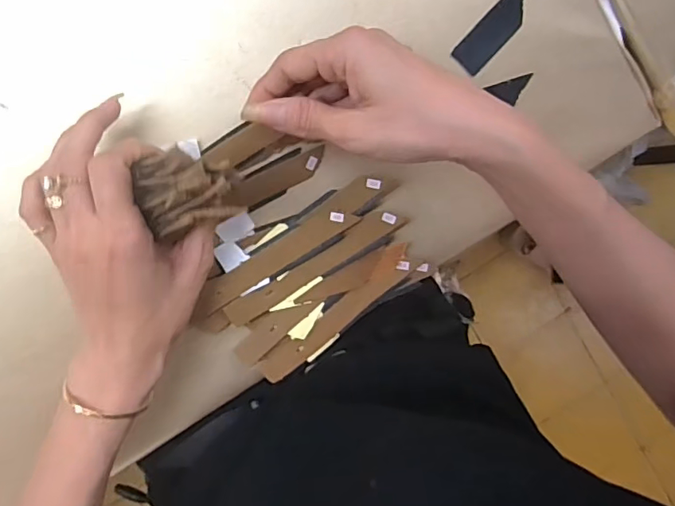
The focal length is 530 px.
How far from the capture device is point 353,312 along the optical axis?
14.15 inches

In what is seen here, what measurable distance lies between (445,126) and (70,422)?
0.253 m

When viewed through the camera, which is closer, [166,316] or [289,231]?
[166,316]

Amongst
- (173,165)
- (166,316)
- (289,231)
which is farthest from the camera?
(289,231)

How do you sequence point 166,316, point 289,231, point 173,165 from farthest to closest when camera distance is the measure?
point 289,231
point 166,316
point 173,165

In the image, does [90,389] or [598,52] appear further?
[598,52]

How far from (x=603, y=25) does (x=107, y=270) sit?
13.53 inches

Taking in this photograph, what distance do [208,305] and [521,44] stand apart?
26.4 centimetres

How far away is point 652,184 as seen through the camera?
1.220 meters

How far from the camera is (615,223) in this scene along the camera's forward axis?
0.277 metres

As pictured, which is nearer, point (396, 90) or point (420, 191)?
point (396, 90)

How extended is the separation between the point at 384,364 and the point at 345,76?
18.3cm

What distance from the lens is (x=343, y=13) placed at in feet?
1.048

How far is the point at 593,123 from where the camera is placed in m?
0.362

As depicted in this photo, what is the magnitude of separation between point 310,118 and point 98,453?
0.213 metres

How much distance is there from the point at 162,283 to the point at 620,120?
31.5cm

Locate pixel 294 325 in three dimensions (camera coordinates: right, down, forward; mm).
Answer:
(-29, 46, 354)

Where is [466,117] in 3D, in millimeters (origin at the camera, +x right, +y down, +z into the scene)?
(61, -65, 250)

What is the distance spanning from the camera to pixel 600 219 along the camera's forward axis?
0.890 feet

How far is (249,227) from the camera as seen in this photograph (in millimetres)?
340

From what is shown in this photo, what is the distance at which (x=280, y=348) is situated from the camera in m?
0.357

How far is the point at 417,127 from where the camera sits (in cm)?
25.7

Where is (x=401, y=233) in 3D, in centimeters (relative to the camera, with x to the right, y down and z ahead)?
(4.2, -1.5, 36.4)
